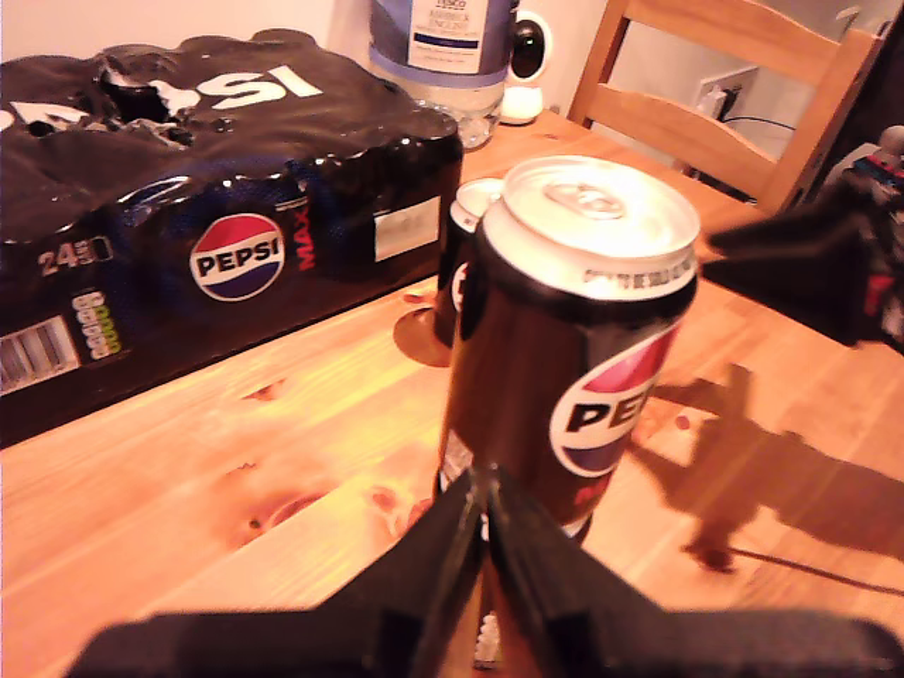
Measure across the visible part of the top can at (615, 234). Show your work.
Actual size ≈ 5.2 cm
Opposite edges: (501, 200), (694, 258)
Apparent size = √((694 - 501)² + (258 - 200)²) = 202 px
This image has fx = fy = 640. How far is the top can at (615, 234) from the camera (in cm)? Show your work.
Depth = focal length · actual size / apparent size = 640 · 5.2 / 202 = 16.5 cm
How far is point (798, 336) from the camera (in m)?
0.53
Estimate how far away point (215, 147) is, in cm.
39.8
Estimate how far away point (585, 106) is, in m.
0.90
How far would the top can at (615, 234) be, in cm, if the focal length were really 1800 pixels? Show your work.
Depth = focal length · actual size / apparent size = 1800 · 5.2 / 202 = 46.3 cm
